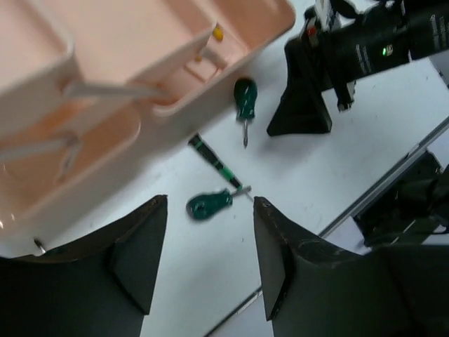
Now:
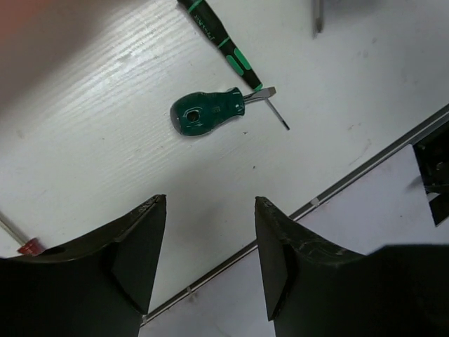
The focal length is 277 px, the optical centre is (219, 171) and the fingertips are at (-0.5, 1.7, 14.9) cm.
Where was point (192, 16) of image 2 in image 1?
[198, 150]
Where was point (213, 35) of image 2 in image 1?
[210, 160]
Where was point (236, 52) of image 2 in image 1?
[224, 168]
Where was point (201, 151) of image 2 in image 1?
[206, 231]
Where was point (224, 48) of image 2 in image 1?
[217, 166]
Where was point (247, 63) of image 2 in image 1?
[232, 173]
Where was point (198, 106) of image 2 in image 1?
[203, 201]
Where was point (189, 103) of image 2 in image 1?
[197, 199]
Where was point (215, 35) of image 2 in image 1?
[211, 159]
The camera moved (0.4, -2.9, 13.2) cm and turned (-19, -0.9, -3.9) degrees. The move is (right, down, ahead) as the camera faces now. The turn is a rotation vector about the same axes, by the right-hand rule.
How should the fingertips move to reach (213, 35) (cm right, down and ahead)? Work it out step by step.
Same point in image 1: (210, 160)
Lens distortion: small
Without the rotation = (210, 160) rotated by (19, 0.9, 3.9) degrees = (218, 63)
Disparity in y = 63 - 35 = 28 px
Pixels from centre = 63 - 171 = -108 px
Depth = (focal length · move down - pixels from centre · move ahead) / disparity = (277 · (-2.9) - (-108) · 13.2) / 28 = (-803.3 - (-1425.6)) / 28 = 622.3 / 28 = 22.2 cm
Right of the camera = (x - centre x) · depth / focal length = (213 - 219) · 22.2 / 277 = -0.5 cm
Down from the camera = (y - centre y) · depth / focal length = (35 - 171) · 22.2 / 277 = -10.9 cm
Offset = (right, down, depth) - fingertips = (-0.5, -10.9, 22.2) - (-0.5, 1.7, 14.9) = (0.0, -12.6, 7.3) cm
If I closed now, would that point be between the fingertips? no
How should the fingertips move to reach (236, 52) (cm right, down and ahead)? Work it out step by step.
Same point in image 1: (224, 168)
Lens distortion: small
Without the rotation = (224, 168) rotated by (19, 0.9, 3.9) degrees = (232, 73)
Disparity in y = 73 - 52 = 21 px
Pixels from centre = 73 - 171 = -98 px
Depth = (focal length · move down - pixels from centre · move ahead) / disparity = (277 · (-2.9) - (-98) · 13.2) / 21 = (-803.3 - (-1293.6)) / 21 = 490.3 / 21 = 23.3 cm
Right of the camera = (x - centre x) · depth / focal length = (236 - 219) · 23.3 / 277 = 1.4 cm
Down from the camera = (y - centre y) · depth / focal length = (52 - 171) · 23.3 / 277 = -10.0 cm
Offset = (right, down, depth) - fingertips = (1.4, -10.0, 23.3) - (-0.5, 1.7, 14.9) = (1.9, -11.7, 8.4) cm
If I closed now, would that point be between the fingertips? no
